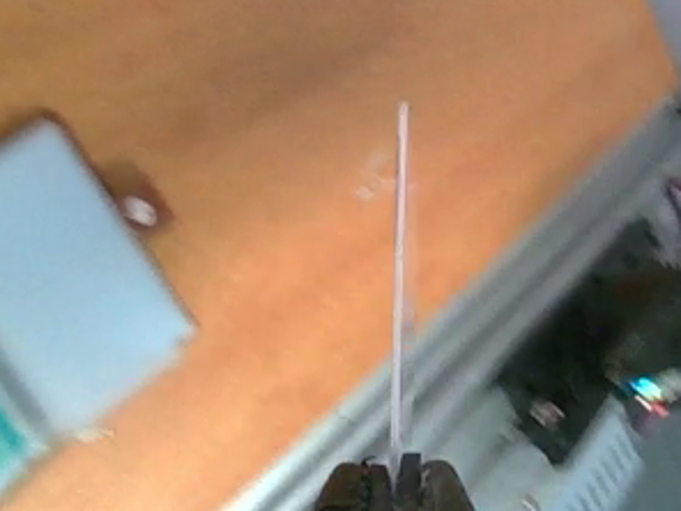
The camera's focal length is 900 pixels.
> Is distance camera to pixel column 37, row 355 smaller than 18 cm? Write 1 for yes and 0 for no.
0
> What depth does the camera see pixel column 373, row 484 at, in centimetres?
8.8 cm
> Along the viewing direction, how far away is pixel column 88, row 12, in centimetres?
36.6 cm
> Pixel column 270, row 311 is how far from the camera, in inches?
15.8 in
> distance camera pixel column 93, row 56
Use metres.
0.364 m
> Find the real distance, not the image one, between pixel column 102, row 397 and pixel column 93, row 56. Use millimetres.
137 mm
